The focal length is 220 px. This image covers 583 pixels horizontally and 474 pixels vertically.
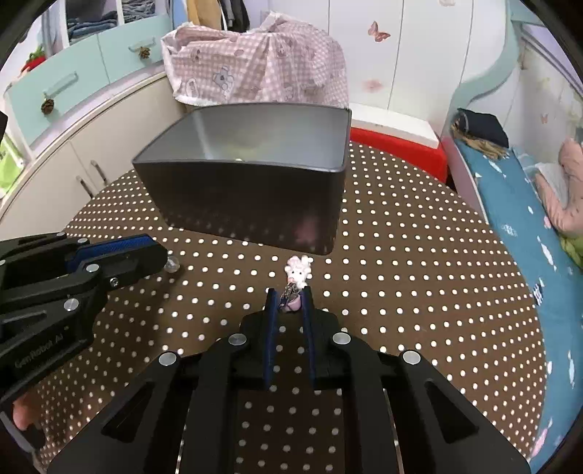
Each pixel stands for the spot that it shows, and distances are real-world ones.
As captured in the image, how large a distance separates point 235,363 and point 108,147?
80.3cm

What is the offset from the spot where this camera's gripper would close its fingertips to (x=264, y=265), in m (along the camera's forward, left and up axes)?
(0.021, 0.016, 0.021)

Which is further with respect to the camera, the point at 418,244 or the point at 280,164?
the point at 418,244

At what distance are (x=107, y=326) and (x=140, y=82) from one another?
2.965ft

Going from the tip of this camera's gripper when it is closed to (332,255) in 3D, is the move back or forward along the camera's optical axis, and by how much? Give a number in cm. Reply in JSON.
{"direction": "forward", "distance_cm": 2.3}

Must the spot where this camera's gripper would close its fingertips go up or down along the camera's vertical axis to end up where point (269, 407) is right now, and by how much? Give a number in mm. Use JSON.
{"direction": "down", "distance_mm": 51}

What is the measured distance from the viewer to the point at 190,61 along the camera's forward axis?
0.556m

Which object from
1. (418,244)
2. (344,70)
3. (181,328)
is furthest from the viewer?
(344,70)

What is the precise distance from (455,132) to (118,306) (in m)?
1.444

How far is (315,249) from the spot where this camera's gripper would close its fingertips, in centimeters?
4.2

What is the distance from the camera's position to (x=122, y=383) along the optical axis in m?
0.098

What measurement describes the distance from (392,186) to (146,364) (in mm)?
248

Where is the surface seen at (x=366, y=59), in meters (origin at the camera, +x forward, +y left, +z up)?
(0.910, -0.453, 1.043)

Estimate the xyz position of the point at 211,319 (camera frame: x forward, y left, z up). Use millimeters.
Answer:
(129, 47, -48)

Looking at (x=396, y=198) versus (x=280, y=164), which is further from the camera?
(x=396, y=198)

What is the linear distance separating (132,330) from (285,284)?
115 millimetres

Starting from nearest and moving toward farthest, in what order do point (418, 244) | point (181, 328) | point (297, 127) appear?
point (181, 328) < point (418, 244) < point (297, 127)

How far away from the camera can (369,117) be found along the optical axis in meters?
1.010

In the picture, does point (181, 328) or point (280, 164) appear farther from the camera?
point (181, 328)

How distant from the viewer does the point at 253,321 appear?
9.2 cm

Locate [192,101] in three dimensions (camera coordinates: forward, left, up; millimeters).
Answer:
(666, 351, 526)

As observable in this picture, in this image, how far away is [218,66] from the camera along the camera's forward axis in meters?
0.553

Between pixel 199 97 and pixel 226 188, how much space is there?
79.3 cm

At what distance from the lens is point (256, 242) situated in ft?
0.526

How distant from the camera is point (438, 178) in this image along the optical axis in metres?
0.994

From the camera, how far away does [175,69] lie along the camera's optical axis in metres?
0.585

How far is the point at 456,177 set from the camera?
0.855 meters
